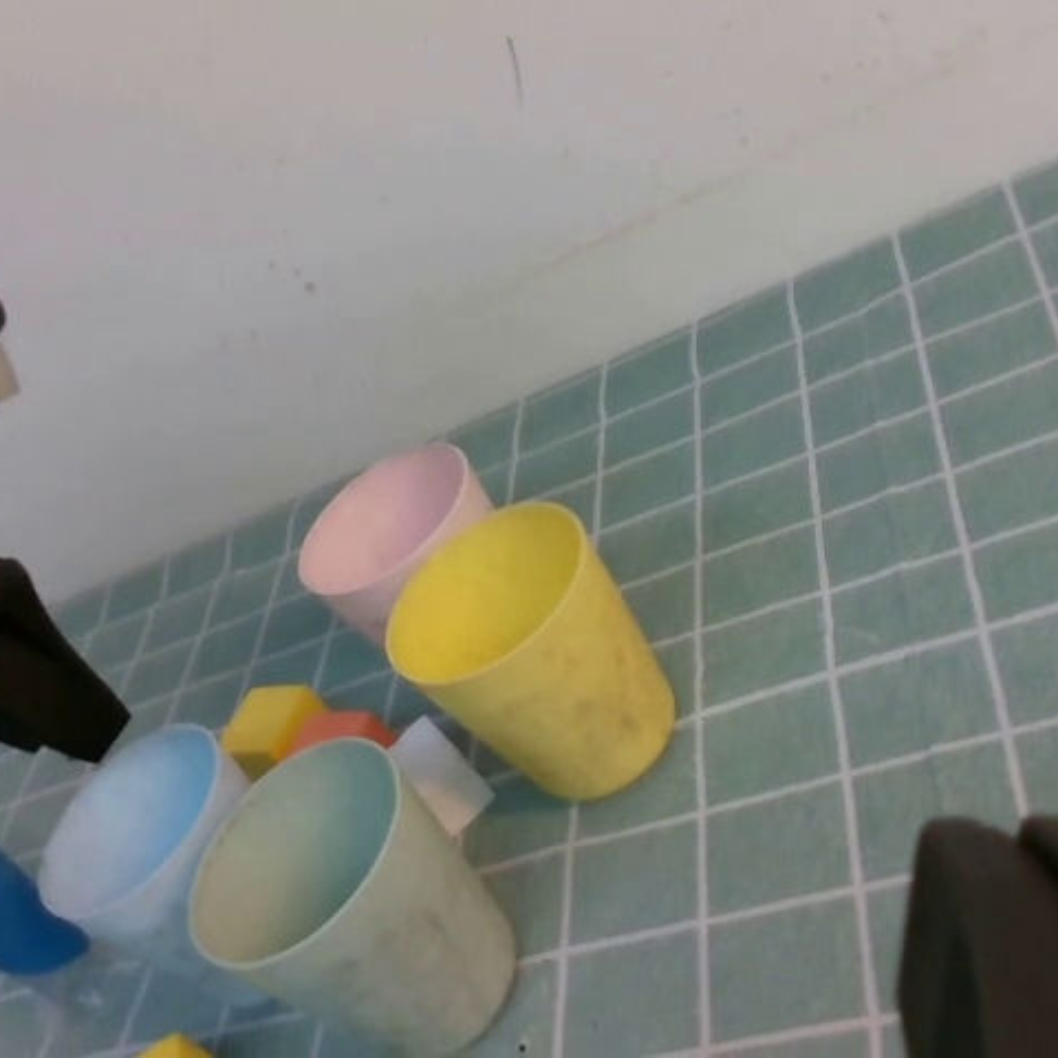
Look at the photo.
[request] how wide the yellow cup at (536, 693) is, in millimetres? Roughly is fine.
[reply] 70 millimeters
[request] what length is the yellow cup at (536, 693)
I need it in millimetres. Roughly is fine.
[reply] 107 millimeters
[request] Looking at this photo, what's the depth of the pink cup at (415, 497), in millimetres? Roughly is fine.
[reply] 564 millimeters
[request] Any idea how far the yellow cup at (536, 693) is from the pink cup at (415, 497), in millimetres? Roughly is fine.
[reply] 155 millimeters
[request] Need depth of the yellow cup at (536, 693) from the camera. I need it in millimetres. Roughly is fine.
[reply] 432 millimeters
